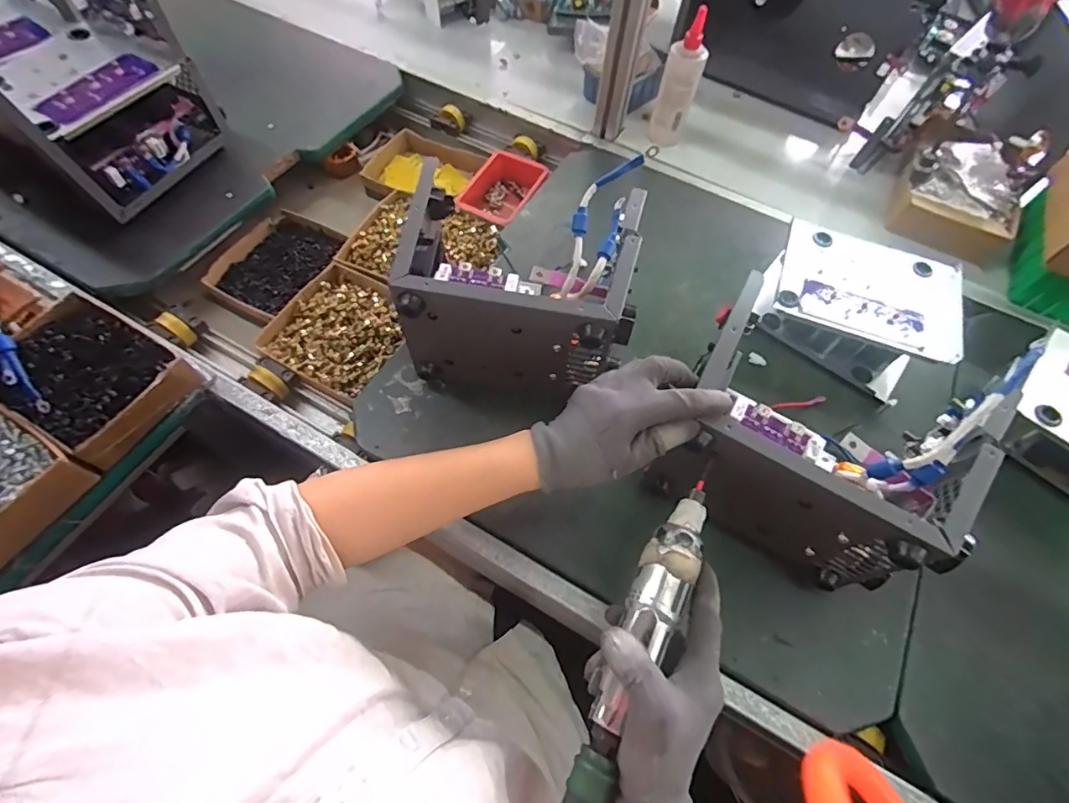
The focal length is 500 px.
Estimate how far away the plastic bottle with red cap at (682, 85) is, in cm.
74.0
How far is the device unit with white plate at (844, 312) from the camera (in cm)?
60.7
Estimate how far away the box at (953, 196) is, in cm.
73.1
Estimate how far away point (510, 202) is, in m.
0.779
